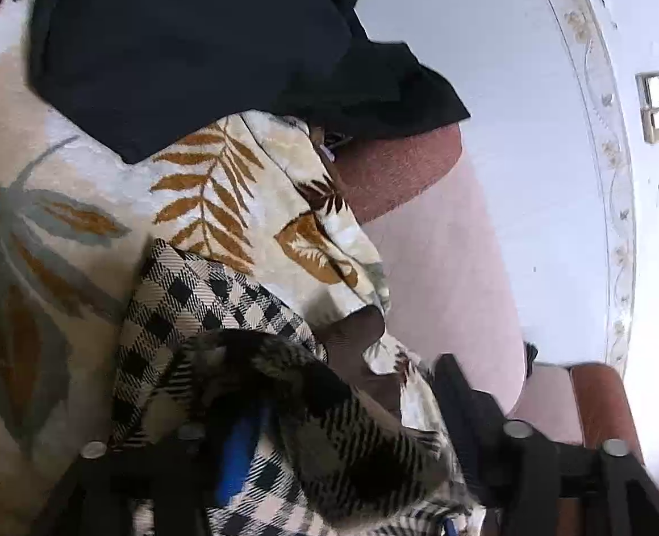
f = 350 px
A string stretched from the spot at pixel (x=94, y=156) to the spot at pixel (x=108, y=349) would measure 11.3 centimetres.
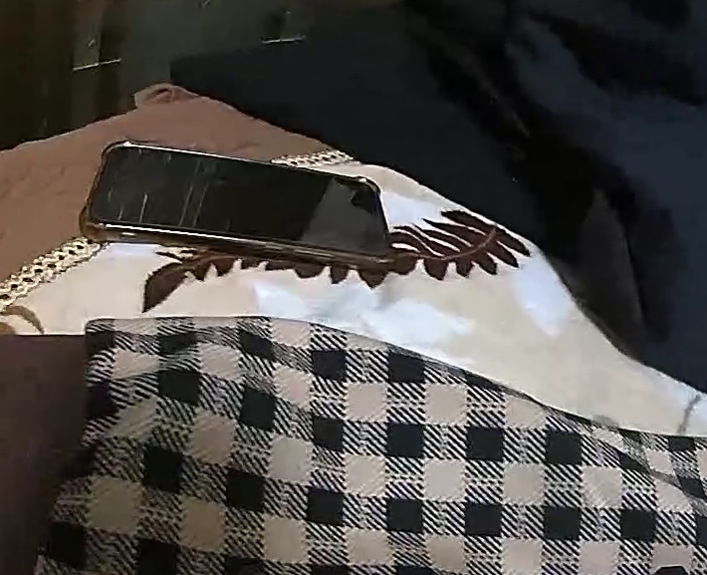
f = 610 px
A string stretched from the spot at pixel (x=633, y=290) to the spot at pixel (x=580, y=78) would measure 17.0 centimetres.
